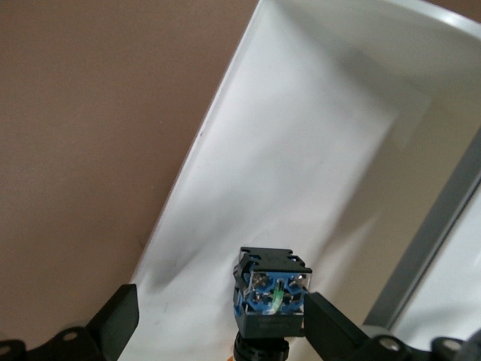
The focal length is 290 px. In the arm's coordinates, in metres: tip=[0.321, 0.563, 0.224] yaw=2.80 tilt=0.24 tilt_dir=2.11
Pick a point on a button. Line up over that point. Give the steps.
Button: pixel (272, 289)
Spot straight below the gripper: (221, 280)
Gap right in the image ≈ 0.022 m
Gap up in the image ≈ 0.009 m (measured in the arm's xy plane; from this camera angle, the point appears below the landing spot)
Image right, in the arm's axes = (cos(yaw), sin(yaw)) = (cos(2.80), sin(2.80)) = (-0.942, 0.335)
Image up, in the arm's axes = (-sin(yaw), cos(yaw)) = (-0.335, -0.942)
Move = gap right × image right + gap up × image up = 0.022 × (-0.942, 0.335) + 0.009 × (-0.335, -0.942) = (-0.024, -0.001) m
Goal = tip + move = (0.321, 0.563) + (-0.024, -0.001) = (0.297, 0.562) m
Distance to move = √((-0.024)² + (-0.001)²) = 0.024 m
Already lined up (within 0.02 m)? 0.024 ≥ 0.02, so no
